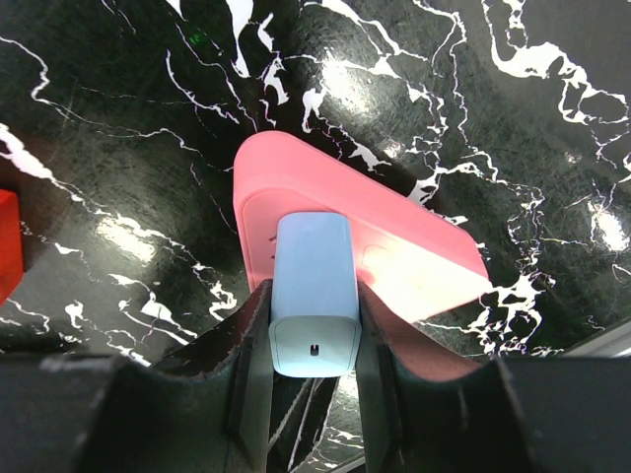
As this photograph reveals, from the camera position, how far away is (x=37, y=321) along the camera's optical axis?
9.28 inches

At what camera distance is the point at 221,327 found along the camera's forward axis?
0.10m

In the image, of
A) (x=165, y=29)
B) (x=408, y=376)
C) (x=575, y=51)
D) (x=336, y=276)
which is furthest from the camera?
(x=575, y=51)

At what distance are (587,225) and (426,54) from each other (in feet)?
0.51

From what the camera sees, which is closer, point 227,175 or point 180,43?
point 180,43

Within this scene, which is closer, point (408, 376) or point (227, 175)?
point (408, 376)

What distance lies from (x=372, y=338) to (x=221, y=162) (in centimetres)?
12.6

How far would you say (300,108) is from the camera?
0.18m

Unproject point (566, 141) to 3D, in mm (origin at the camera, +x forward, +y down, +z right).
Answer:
(202, -53, 131)

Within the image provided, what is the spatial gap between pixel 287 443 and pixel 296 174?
4.32 inches

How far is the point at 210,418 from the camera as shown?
0.06 metres

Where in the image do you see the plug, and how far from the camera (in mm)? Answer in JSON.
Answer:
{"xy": [314, 296], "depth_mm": 117}

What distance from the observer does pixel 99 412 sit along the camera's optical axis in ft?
0.12

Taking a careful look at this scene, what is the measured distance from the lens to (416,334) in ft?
0.30

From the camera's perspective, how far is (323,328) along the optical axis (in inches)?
4.62

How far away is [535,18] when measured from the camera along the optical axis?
0.17 meters

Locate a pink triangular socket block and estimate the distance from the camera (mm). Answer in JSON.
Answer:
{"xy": [414, 256], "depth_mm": 159}

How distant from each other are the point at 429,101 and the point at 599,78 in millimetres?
85

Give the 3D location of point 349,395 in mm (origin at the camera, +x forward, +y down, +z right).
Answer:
(315, 127, 25)
